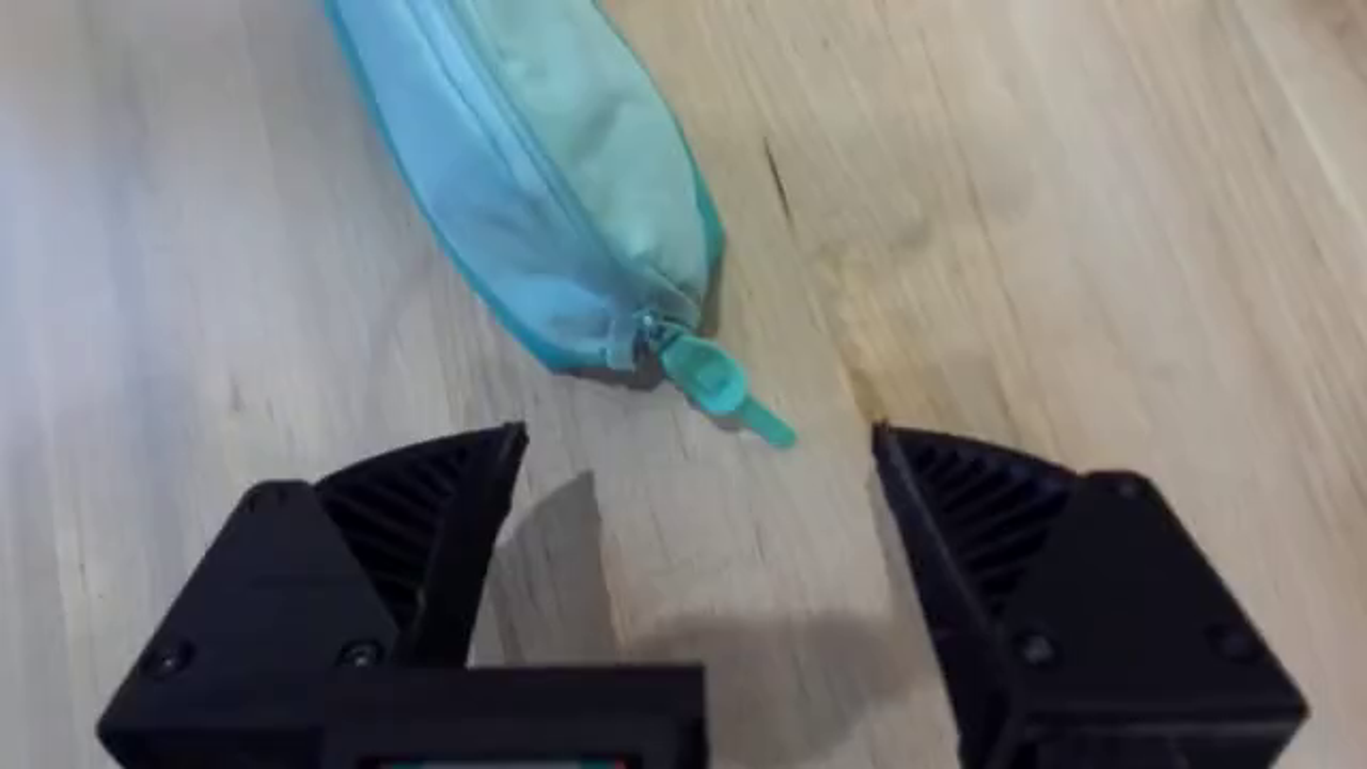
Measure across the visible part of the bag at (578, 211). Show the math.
Actual size ≈ 8.3 cm
Edge pixels: (462, 270), (690, 156)
Size in the image = sqrt((690 - 462)^2 + (270 - 156)^2) = 255 px
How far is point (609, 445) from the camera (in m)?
0.27
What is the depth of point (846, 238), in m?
0.28
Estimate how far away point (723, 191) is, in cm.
28.8
